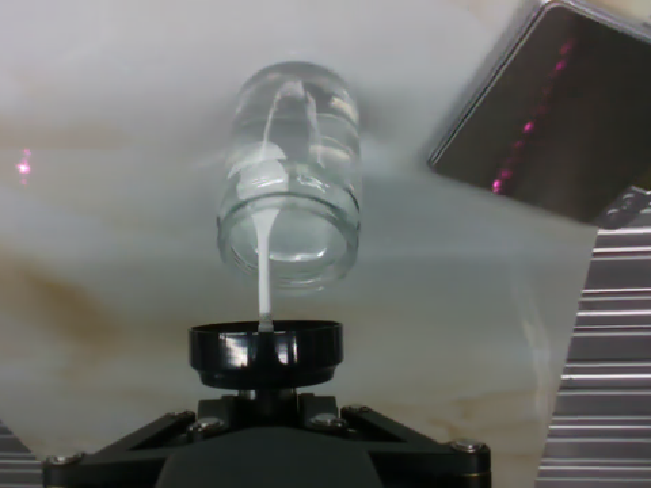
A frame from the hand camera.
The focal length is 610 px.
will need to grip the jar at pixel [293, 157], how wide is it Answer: around 5.6cm
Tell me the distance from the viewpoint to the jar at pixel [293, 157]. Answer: around 24.4cm
